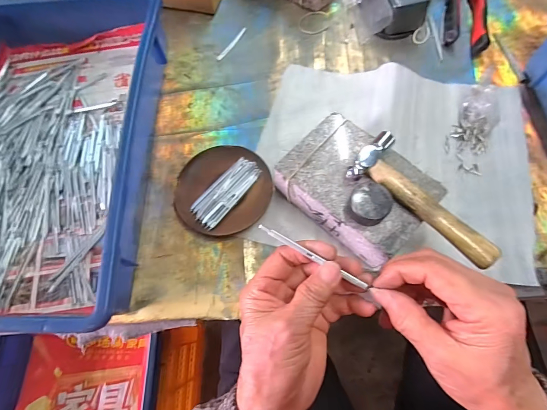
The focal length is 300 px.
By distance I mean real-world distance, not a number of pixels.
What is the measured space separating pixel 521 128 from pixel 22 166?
0.634 m

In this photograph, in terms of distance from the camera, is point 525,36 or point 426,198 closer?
point 426,198

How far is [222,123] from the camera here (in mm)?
413

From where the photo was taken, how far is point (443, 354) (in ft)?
0.604

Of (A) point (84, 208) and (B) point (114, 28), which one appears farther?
(B) point (114, 28)

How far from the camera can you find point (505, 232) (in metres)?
0.345

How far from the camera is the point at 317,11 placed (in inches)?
18.89

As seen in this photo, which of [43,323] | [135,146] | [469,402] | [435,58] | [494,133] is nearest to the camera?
[469,402]

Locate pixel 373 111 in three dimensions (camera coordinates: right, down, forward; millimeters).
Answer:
(131, -122, 395)

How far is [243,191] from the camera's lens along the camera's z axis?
36.6cm

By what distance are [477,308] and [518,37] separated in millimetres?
473

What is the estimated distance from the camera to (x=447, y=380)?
0.616ft

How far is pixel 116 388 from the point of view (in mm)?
549

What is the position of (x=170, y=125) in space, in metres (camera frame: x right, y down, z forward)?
(-0.142, -0.110, 0.419)

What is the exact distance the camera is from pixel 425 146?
390 millimetres

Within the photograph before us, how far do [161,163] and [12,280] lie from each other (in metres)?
0.212

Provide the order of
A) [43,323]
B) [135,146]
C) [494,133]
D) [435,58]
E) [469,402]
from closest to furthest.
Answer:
1. [469,402]
2. [43,323]
3. [135,146]
4. [494,133]
5. [435,58]

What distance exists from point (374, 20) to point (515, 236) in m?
0.334

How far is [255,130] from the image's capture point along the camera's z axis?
405mm

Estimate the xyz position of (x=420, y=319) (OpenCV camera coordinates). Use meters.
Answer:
(0.094, 0.073, 0.194)

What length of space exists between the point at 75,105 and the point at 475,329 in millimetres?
513

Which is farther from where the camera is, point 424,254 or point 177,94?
point 177,94

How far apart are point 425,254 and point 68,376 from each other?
2.160 ft
